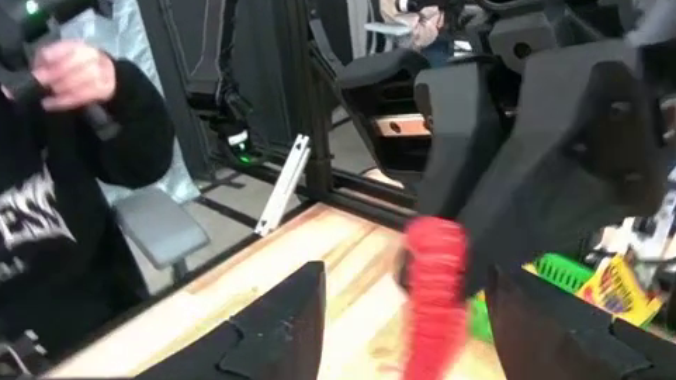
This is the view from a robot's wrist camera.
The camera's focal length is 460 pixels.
extra depth of the point at (44,277) over the point at (422,283) (m):
0.54
camera depth of the point at (132,334) (m):
0.50
camera-to-point at (586,269) distance (m):
0.44
